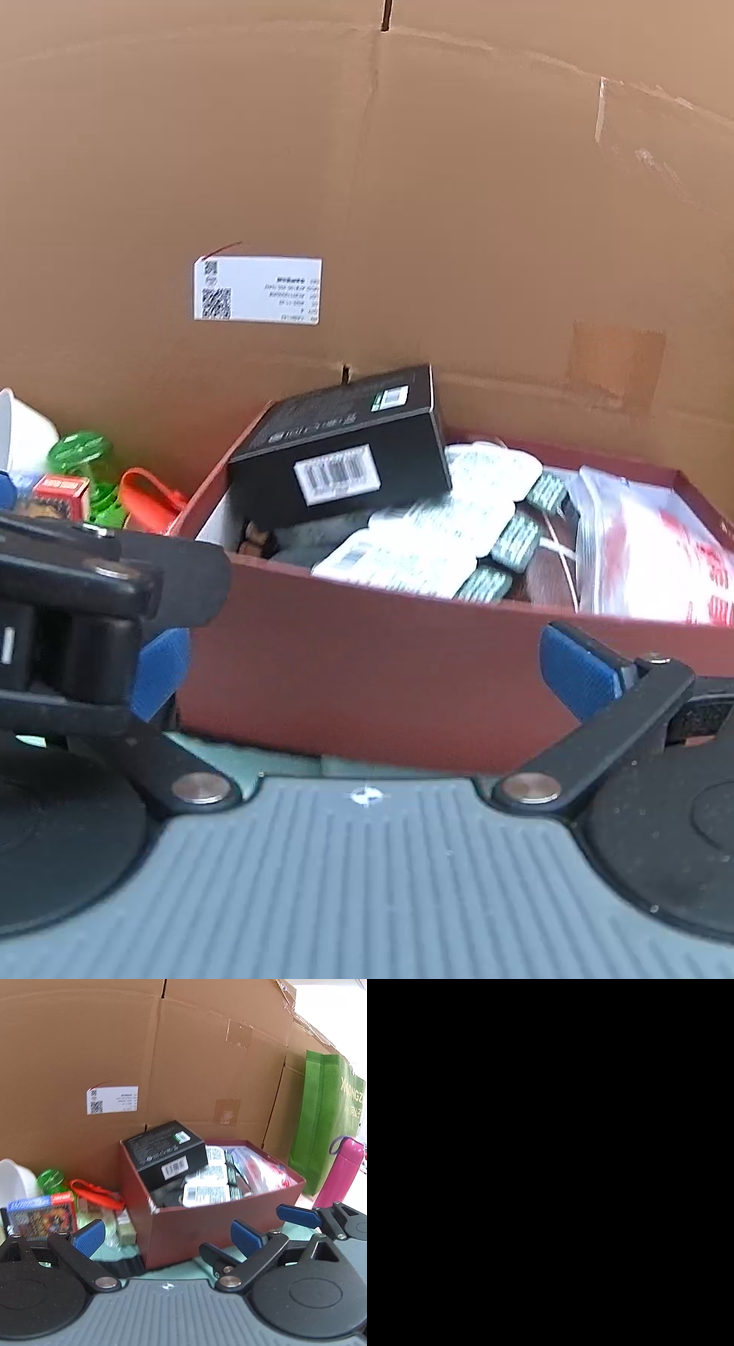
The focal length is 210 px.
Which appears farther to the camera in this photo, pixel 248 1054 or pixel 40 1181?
pixel 248 1054

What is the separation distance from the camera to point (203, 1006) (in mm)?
281

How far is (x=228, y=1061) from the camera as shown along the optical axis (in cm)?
36.2

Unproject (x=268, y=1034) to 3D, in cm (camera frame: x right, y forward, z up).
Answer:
(19.3, 37.1, 28.2)

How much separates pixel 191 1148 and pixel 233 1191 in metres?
0.082

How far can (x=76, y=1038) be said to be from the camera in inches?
8.90

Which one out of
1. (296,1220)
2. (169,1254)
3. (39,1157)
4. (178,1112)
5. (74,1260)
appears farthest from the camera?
(178,1112)

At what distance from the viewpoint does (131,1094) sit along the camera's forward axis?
0.311m

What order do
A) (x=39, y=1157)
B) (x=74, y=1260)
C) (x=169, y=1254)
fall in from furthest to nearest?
(x=39, y=1157) > (x=169, y=1254) > (x=74, y=1260)

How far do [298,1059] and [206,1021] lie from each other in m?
0.313

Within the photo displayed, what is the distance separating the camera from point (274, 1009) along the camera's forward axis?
0.341 m

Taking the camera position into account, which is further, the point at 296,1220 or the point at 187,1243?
the point at 187,1243

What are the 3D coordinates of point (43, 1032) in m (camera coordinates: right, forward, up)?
(-0.187, 0.197, 0.182)

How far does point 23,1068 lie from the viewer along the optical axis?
207mm

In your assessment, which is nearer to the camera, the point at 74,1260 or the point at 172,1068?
the point at 74,1260

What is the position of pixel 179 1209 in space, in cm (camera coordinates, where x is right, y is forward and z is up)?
(-0.4, 21.2, -4.8)

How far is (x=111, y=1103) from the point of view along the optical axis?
0.989 feet

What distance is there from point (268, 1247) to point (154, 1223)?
0.148 meters

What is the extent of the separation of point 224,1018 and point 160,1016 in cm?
12.4

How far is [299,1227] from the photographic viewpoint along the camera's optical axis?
36.6 centimetres

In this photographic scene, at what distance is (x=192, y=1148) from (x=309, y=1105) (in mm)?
371

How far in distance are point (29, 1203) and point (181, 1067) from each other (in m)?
0.306

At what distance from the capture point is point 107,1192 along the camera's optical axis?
322 mm
